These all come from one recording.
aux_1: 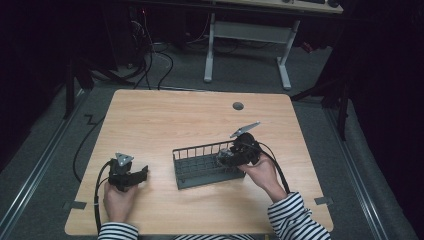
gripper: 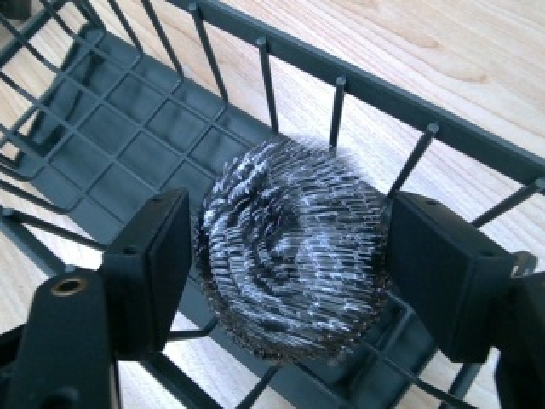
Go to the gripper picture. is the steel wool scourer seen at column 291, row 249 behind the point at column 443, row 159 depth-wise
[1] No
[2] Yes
1
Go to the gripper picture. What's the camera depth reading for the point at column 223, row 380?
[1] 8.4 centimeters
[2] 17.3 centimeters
2
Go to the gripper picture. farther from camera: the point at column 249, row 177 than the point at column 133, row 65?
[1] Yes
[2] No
2
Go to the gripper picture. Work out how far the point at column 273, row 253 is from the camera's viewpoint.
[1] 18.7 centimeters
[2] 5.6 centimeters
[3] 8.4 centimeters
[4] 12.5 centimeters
3
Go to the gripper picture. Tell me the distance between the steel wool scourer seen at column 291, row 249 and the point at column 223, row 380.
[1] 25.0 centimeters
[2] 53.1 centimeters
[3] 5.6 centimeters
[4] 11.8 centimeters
4
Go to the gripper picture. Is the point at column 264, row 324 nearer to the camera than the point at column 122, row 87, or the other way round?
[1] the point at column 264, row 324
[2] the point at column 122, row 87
1
